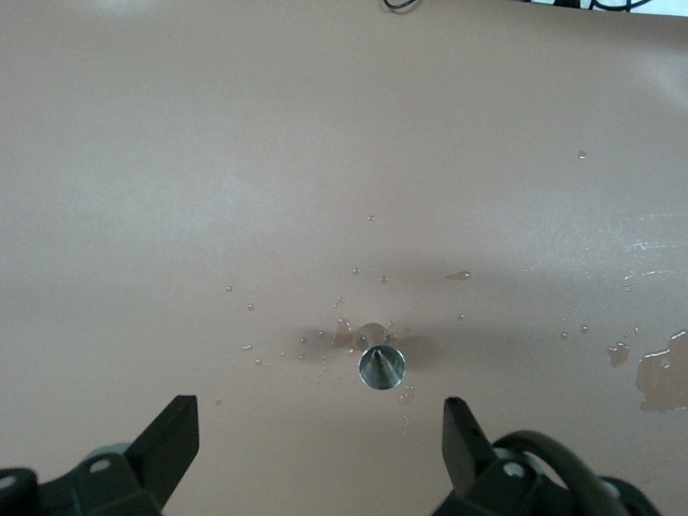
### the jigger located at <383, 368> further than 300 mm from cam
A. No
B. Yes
B

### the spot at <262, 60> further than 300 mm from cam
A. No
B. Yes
B

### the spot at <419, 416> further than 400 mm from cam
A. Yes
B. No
A

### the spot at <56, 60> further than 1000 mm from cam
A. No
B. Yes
A

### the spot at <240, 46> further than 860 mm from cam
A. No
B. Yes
A

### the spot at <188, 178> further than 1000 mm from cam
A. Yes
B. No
B

